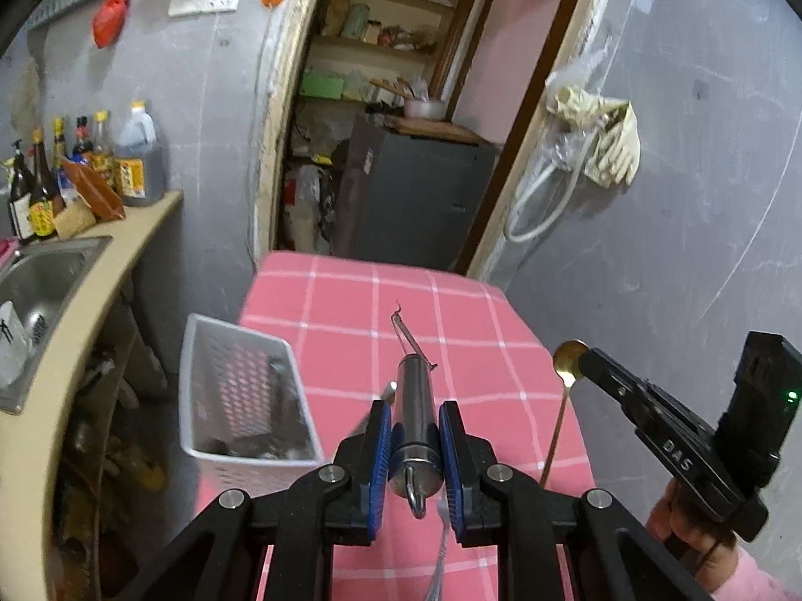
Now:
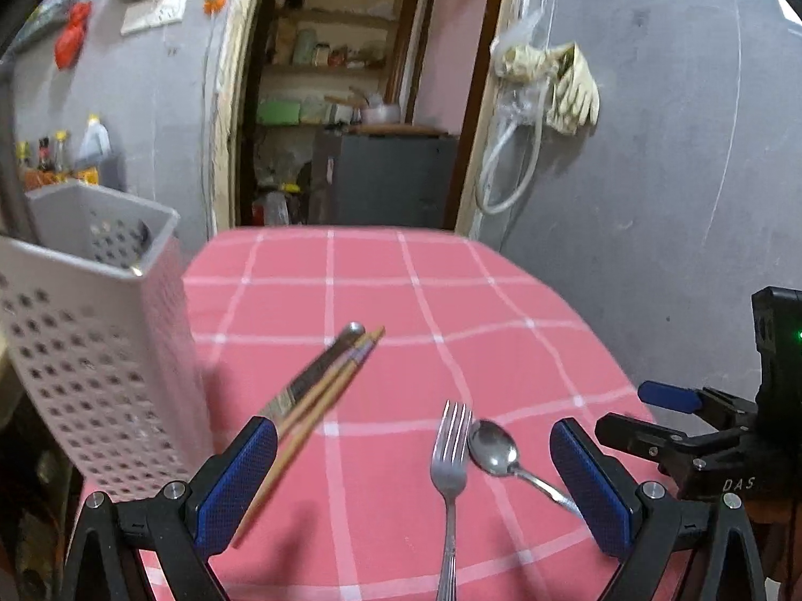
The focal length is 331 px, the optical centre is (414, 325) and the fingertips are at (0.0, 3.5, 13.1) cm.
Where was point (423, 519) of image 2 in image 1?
[430, 534]
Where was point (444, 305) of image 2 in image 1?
[462, 367]
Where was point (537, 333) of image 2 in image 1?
[527, 405]
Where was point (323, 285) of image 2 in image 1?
[369, 337]
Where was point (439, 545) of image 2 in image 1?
[436, 549]
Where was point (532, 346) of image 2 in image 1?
[520, 418]
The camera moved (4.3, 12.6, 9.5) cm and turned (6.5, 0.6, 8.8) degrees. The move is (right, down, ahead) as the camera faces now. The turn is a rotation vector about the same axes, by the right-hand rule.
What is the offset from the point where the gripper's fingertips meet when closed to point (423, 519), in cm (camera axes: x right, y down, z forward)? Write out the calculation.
In image 1: (430, 534)
Lens distortion: too large to triangulate
Depth ≈ 16.4 cm
Right of the camera ≈ 0.5 cm
Down from the camera ≈ 11.0 cm
Offset = (right, down, depth) - fingertips = (0.5, 11.0, 16.4) - (0.0, 3.5, 13.1) = (0.5, 7.5, 3.3) cm
Between the fingers? no
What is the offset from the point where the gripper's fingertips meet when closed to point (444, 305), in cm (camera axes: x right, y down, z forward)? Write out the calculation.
In image 1: (462, 367)
Lens distortion: small
With the camera's turn undone = (462, 367) rotated by (-6.5, -0.6, -8.8) degrees = (468, 398)
Disparity in y = 398 - 305 = 93 px
Pixels from centre = 398 - 325 = 73 px
Depth = (focal length · move down - pixels from centre · move ahead) / disparity = (331 · 12.6 - 73 · 9.5) / 93 = (4170.6 - 693.5) / 93 = 3477.1 / 93 = 37.4 cm
Right of the camera = (x - centre x) · depth / focal length = (444 - 414) · 37.4 / 331 = 3.4 cm
Down from the camera = (y - centre y) · depth / focal length = (305 - 325) · 37.4 / 331 = -2.3 cm
Offset = (right, down, depth) - fingertips = (3.4, -2.3, 37.4) - (0.0, 3.5, 13.1) = (3.4, -5.8, 24.3) cm
Between the fingers? no
